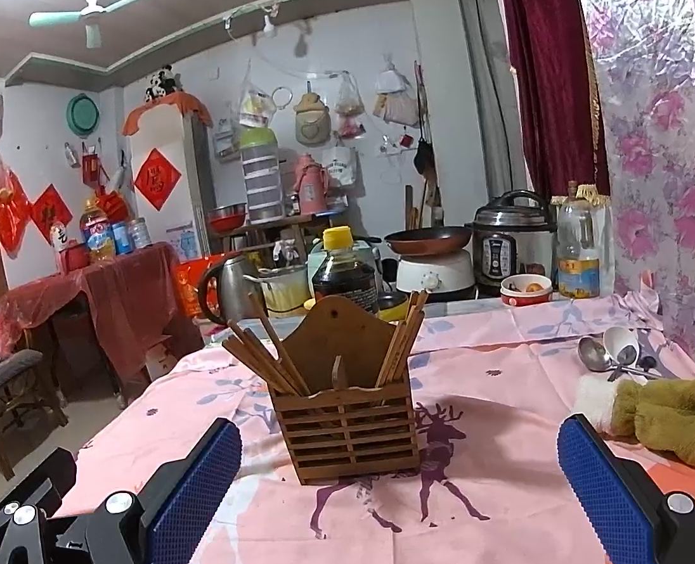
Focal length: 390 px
Where in the image can you see the wooden slatted utensil holder? column 346, row 412
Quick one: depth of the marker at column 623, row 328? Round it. I can't find the marker in this picture.
Quick sanity check: the bowl at column 527, row 288 more than 40 cm out from the camera? Return a boolean. true
Find a soy sauce bottle and give the pixel. column 346, row 275
